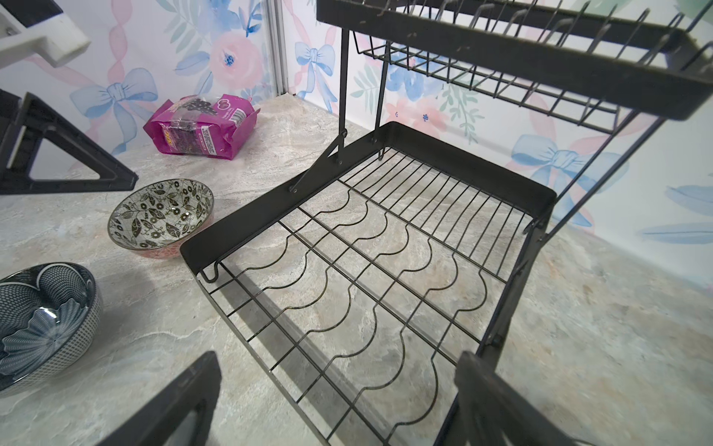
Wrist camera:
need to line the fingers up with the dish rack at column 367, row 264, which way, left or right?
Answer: My answer: right.
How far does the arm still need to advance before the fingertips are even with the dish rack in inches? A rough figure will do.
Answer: The dish rack is 8 inches ahead.
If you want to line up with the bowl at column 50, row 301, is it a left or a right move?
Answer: The answer is left.
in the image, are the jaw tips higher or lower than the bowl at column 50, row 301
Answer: The jaw tips are lower in the image.
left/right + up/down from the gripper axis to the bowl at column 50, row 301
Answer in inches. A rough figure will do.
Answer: Move 12 inches left and 4 inches down.
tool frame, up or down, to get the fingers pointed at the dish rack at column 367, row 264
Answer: It's down.
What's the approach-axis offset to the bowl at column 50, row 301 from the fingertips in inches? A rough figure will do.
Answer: Approx. 5 inches.
